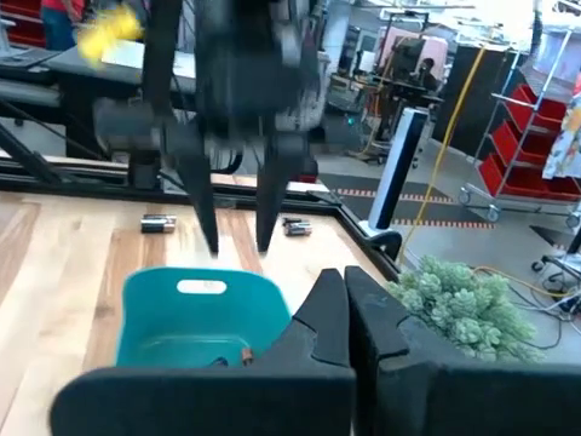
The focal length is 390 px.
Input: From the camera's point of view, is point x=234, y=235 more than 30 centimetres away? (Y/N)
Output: Y.
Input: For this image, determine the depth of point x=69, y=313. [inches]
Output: 16.1
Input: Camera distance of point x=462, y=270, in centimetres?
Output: 37.3
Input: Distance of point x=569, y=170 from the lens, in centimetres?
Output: 354.6
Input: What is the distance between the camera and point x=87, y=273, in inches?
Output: 18.6
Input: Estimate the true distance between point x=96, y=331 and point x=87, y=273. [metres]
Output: 0.104
